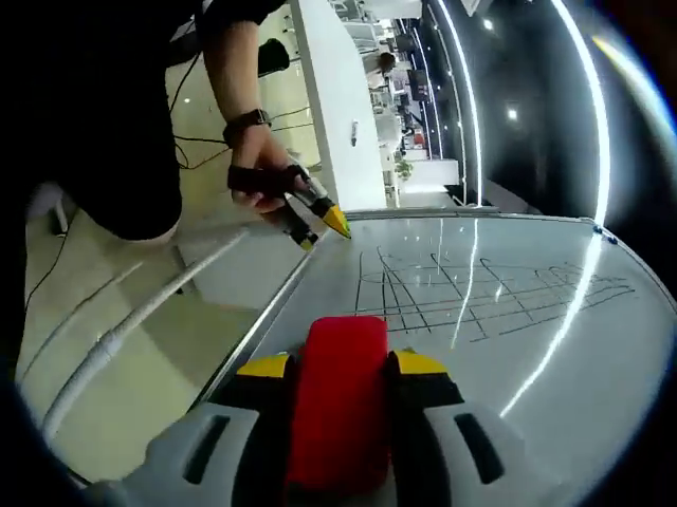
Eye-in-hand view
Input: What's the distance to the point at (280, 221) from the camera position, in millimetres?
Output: 308
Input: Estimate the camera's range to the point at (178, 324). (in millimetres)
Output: 705
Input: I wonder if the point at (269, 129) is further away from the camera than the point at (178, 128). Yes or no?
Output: no
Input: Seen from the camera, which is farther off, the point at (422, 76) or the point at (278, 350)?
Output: point at (422, 76)
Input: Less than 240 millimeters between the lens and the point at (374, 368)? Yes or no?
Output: yes
